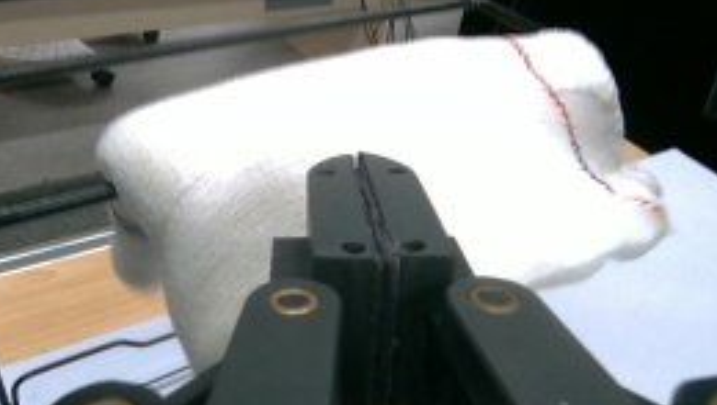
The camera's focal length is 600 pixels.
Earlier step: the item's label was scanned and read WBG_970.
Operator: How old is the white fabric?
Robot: Can't tell from the photo.
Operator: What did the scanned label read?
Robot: The scanned label read WBG_970.
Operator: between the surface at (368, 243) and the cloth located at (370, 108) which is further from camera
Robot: the cloth located at (370, 108)
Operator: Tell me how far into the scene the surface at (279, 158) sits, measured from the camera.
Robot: approx. 122 millimetres
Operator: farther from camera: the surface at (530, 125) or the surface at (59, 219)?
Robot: the surface at (59, 219)
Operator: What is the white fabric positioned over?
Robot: The white fabric is above a wooden table with pale sheets on it.
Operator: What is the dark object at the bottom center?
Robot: Gripper
